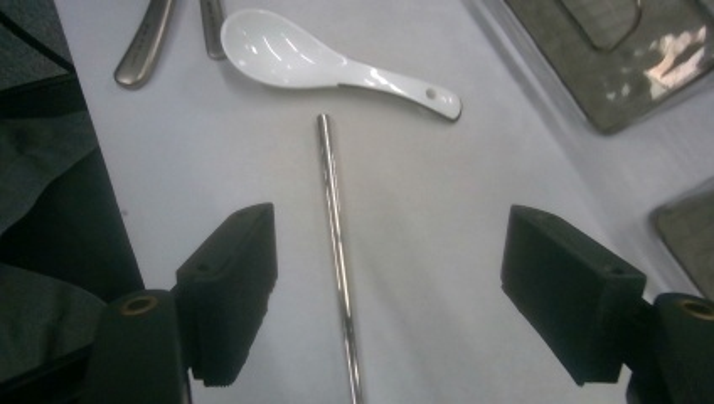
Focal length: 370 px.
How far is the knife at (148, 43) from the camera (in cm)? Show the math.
Actual size ~ 1.6 cm
Opposite edges: (136, 37), (160, 49)
Size in the image = sqrt((160 - 136)**2 + (49 - 37)**2) = 27 px
Distance from the camera = focal length * actual size / size in the image = 370 * 1.6 / 27 = 21.9 cm
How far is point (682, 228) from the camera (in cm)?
17.5
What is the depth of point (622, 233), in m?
0.192
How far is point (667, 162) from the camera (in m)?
0.204
